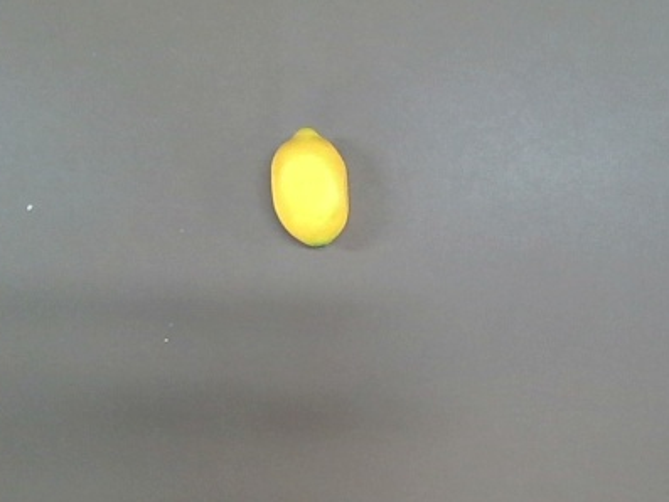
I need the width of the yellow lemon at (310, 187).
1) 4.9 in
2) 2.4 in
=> 2) 2.4 in
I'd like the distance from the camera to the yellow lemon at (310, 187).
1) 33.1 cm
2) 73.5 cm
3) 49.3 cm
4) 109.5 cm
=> 3) 49.3 cm
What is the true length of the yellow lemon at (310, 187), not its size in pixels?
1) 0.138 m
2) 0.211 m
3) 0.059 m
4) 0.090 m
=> 4) 0.090 m
